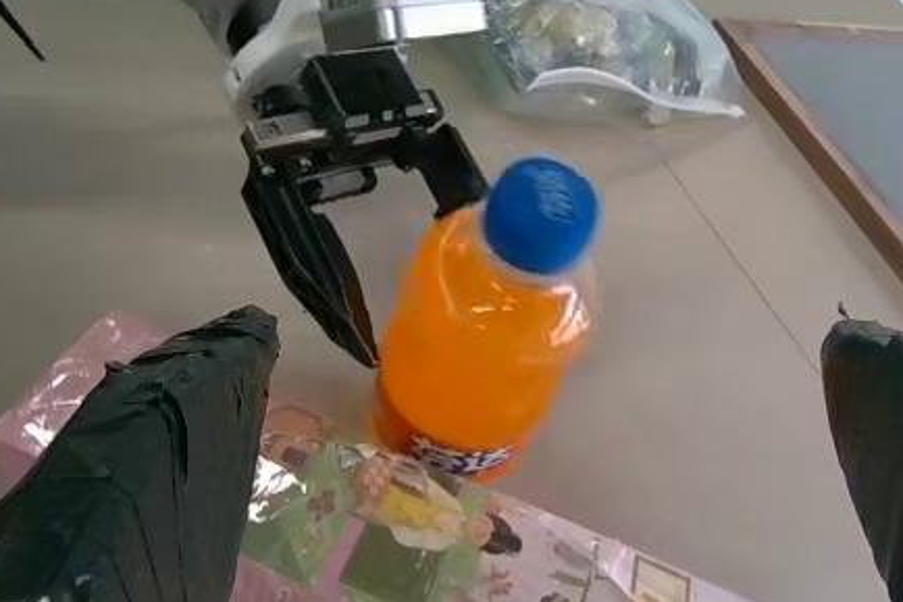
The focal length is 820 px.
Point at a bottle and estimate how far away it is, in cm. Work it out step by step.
Location: (494, 319)
Edges: (406, 271), (576, 356)
Span in pixels = sqrt((576 - 406)^2 + (356 - 271)^2) = 190 px
True span ≈ 6.1 cm
Distance from the camera = focal length * true span / span in pixels = 820 * 6.1 / 190 = 26.3 cm
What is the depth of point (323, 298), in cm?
27.7
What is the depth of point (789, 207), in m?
0.47
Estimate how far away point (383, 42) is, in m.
0.26
